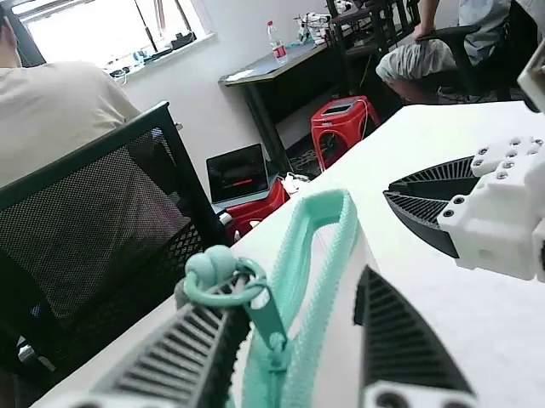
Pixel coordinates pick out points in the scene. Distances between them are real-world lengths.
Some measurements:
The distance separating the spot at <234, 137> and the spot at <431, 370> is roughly 267 cm.
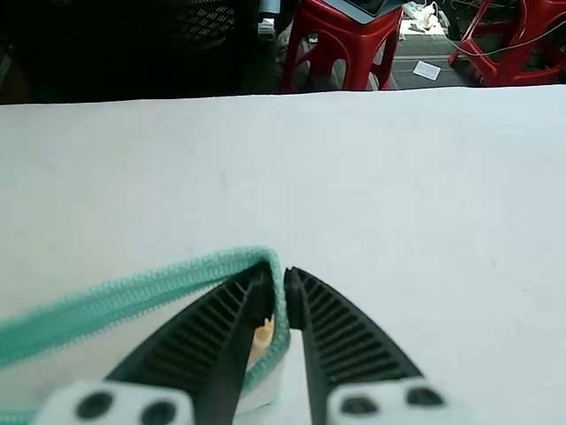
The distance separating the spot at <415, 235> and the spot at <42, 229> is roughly 28 cm.
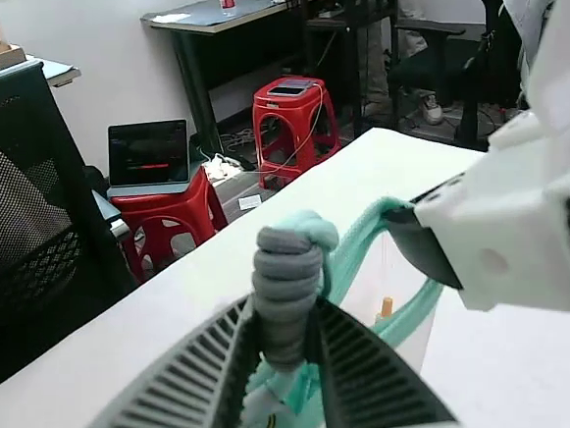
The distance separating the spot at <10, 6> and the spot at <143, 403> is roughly 240 cm.
